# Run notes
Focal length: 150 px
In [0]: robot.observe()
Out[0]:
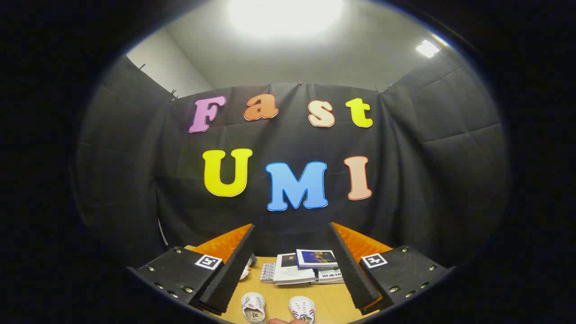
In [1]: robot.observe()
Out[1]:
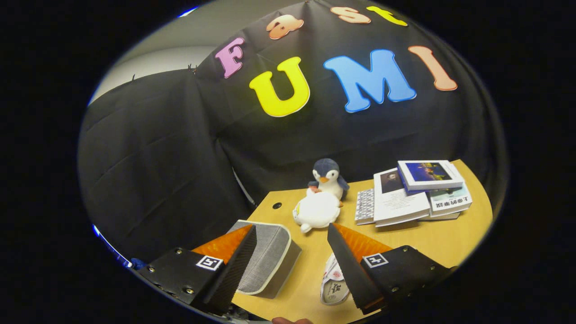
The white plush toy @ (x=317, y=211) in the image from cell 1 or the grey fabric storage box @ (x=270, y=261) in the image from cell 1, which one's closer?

the grey fabric storage box

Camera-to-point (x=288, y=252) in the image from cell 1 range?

approximately 0.360 meters

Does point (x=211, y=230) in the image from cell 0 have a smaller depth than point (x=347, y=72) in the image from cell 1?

no

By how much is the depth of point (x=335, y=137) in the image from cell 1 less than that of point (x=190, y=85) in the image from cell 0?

0.746 meters

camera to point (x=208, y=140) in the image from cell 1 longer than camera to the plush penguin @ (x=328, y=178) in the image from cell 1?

yes

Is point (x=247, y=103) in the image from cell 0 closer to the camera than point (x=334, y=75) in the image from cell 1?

no

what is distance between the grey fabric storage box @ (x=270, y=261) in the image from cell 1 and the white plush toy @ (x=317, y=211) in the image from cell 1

approximately 0.243 meters

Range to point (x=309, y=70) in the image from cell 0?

approximately 1.702 meters

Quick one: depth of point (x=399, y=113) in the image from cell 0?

approximately 0.805 meters

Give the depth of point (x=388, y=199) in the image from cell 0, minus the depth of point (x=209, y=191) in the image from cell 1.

-0.170 meters

